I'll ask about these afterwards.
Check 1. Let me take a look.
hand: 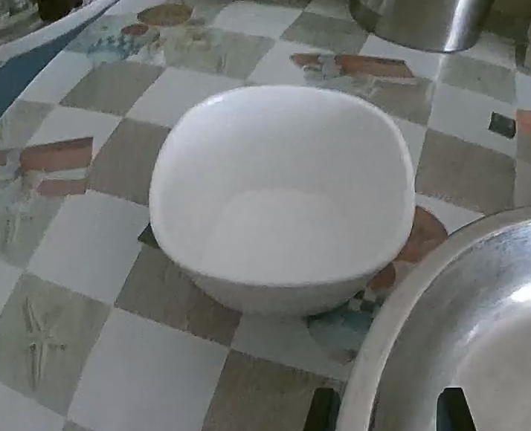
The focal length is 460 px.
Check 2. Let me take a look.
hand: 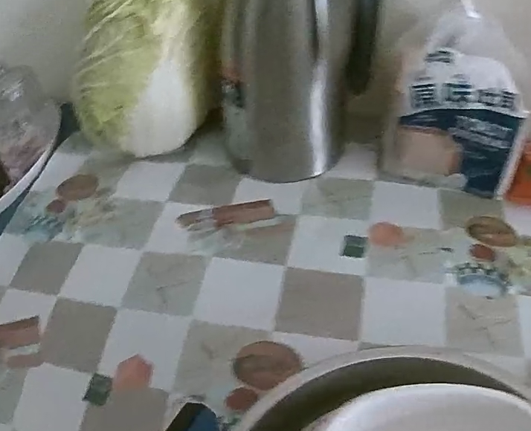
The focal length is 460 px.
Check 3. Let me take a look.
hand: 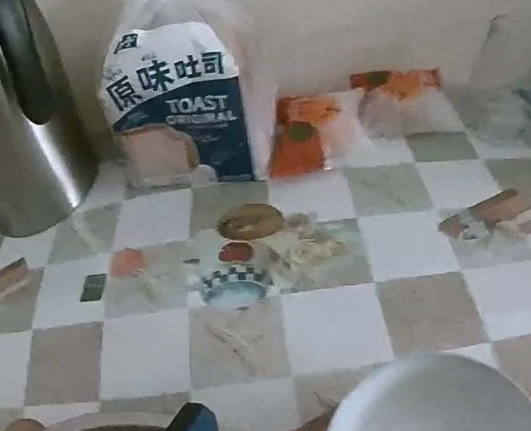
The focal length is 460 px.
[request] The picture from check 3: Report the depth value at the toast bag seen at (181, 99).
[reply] 33.3 centimeters
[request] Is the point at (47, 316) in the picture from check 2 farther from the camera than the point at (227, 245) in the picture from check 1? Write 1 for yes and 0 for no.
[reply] 1
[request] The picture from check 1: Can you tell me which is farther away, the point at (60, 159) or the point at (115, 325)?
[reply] the point at (60, 159)
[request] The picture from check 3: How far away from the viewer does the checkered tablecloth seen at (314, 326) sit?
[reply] 29.7 centimeters
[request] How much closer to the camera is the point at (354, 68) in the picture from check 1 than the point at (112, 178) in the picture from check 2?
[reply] 14.8 centimeters
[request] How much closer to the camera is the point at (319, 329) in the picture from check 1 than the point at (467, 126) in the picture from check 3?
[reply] 21.6 centimeters
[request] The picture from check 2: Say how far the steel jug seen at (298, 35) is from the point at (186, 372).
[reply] 28.3 centimeters
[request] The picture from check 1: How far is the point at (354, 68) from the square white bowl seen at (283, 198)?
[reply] 14.2 centimeters
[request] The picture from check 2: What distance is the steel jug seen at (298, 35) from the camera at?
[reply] 36.7 centimeters
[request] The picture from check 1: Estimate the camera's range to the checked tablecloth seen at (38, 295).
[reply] 23.0 centimeters
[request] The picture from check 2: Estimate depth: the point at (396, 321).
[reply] 33.8 centimeters
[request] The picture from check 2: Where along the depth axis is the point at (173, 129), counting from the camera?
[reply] 46.2 centimeters
